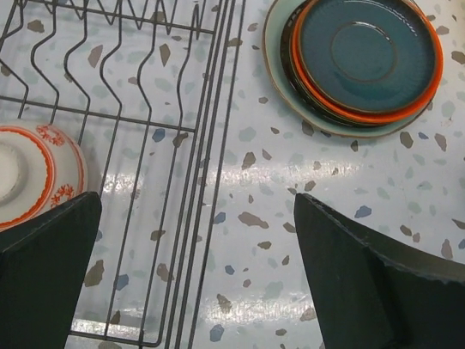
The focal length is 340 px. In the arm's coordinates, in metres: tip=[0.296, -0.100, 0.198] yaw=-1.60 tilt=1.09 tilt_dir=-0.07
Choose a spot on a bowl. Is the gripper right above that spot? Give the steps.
Bowl: at (15, 168)
Where the gripper would land: (189, 217)
Error right in the image ≈ -0.130 m
Error up in the image ≈ 0.030 m
Image right, in the arm's axes = (cos(yaw), sin(yaw)) = (cos(-1.60), sin(-1.60)) = (-0.029, -1.000)
Image up, in the arm's axes = (-sin(yaw), cos(yaw)) = (1.000, -0.029)
Move = error right · image right + error up · image up = -0.130 · (-0.029, -1.000) + 0.030 · (1.000, -0.029) = (0.034, 0.129) m
Goal = tip + move = (0.296, -0.100) + (0.034, 0.129) = (0.330, 0.029) m
Distance to move = √(0.034² + 0.129²) = 0.133 m
Lined up (within 0.02 m)? 0.133 ≥ 0.02, so no
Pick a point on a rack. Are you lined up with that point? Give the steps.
Rack: at (109, 43)
Where the gripper would land: (189, 217)
Error right in the image ≈ -0.090 m
Error up in the image ≈ 0.184 m
Image right, in the arm's axes = (cos(yaw), sin(yaw)) = (cos(-1.60), sin(-1.60)) = (-0.029, -1.000)
Image up, in the arm's axes = (-sin(yaw), cos(yaw)) = (1.000, -0.029)
Move = error right · image right + error up · image up = -0.090 · (-0.029, -1.000) + 0.184 · (1.000, -0.029) = (0.187, 0.085) m
Goal = tip + move = (0.296, -0.100) + (0.187, 0.085) = (0.483, -0.015) m
Distance to move = √(0.187² + 0.085²) = 0.205 m
Lined up (within 0.02 m)? 0.205 ≥ 0.02, so no
